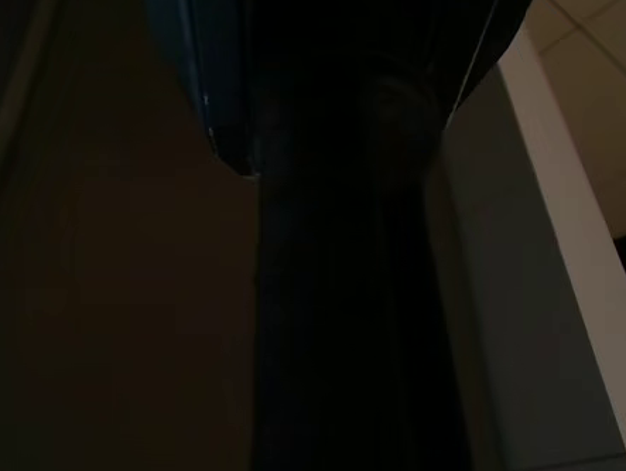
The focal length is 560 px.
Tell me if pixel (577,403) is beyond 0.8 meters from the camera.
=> No
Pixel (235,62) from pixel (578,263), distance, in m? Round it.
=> Straight line: 0.55 meters.
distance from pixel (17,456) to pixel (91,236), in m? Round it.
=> roughly 0.12 meters
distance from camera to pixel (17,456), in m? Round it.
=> Approximately 0.25 meters.
